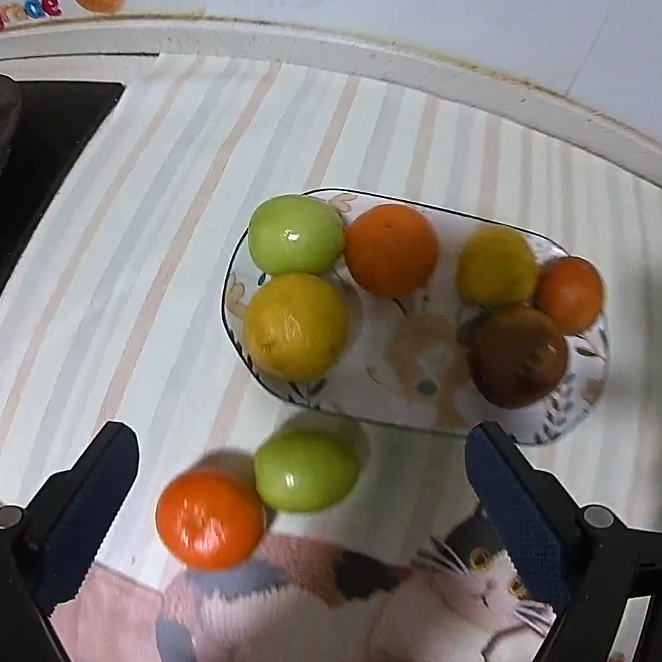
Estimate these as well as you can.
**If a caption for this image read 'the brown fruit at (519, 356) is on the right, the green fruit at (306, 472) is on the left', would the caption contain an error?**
no

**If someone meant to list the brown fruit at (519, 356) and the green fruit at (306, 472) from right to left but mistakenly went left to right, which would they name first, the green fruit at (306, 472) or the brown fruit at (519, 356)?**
the green fruit

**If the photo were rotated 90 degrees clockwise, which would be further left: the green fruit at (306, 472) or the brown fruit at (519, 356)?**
the green fruit

